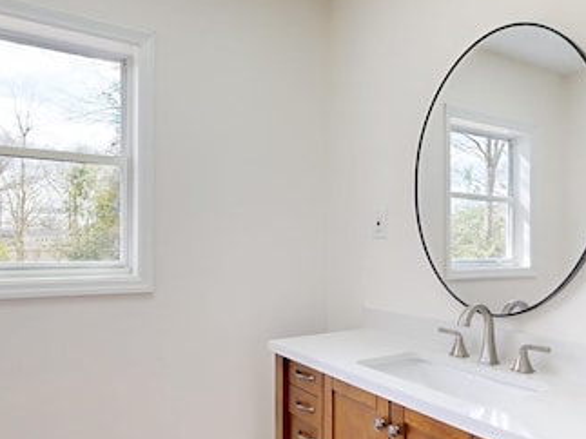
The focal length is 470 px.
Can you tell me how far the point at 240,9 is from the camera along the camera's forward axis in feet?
6.81

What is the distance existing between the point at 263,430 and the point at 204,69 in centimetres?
160

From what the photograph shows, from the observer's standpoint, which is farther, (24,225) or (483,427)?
(24,225)

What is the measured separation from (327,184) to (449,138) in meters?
0.69

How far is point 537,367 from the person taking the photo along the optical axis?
1.46 metres

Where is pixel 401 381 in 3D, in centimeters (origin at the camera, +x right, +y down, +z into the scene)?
(29, 45, 130)

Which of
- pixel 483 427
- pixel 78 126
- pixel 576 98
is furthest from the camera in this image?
pixel 78 126

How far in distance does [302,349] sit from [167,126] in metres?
1.01

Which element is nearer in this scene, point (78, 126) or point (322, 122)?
point (78, 126)

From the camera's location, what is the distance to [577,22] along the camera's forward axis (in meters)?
1.47

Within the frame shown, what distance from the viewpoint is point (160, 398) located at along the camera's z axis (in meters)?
1.77

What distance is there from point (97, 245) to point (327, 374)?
3.31 feet

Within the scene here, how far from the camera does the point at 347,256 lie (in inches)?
86.1

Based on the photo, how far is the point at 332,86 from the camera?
235 centimetres

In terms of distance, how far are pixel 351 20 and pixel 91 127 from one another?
1.27 metres

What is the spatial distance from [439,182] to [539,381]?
75cm

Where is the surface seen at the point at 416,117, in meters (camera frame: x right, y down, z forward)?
(0.47, -0.40, 1.92)

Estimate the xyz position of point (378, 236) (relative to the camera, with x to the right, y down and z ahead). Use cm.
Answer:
(35, 8, 204)

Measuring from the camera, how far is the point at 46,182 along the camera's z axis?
1.68 meters

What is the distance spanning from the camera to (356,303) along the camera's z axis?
2.12m

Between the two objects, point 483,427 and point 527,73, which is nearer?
point 483,427

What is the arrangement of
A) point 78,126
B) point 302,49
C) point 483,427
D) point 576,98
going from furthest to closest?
point 302,49, point 78,126, point 576,98, point 483,427

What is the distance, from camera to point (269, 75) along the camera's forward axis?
215 cm
